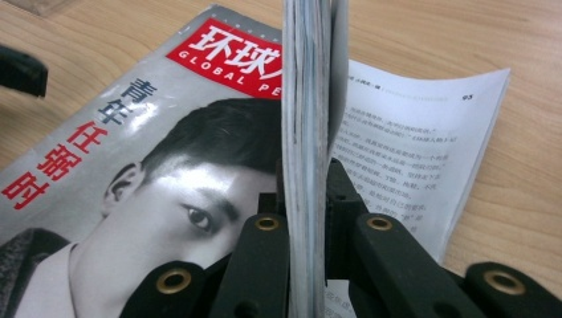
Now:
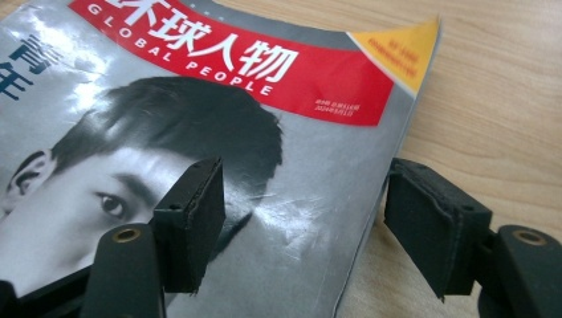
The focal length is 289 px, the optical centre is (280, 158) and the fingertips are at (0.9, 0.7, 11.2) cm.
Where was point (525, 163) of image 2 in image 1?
[532, 193]
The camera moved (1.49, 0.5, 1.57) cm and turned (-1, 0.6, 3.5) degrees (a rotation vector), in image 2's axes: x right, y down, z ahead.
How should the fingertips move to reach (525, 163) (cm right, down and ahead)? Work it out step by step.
Same point in image 1: (532, 193)
Lens distortion: small
Corrected for the turn = (532, 193) rotated by (1, -0.6, -3.5) degrees = (528, 172)
Shift in y = 172 - 163 = 9 px, too small to triangulate
Depth by eye ≈ 12.1 cm
Right of the camera = (x - centre x) * depth / focal length = (525 - 280) * 12.1 / 289 = 10.3 cm
Down from the camera = (y - centre y) * depth / focal length = (163 - 158) * 12.1 / 289 = 0.2 cm
Offset = (right, down, depth) - fingertips = (10.3, 0.2, 12.1) - (0.9, 0.7, 11.2) = (9.4, -0.5, 0.9) cm
Is that point where the fingertips would close? no
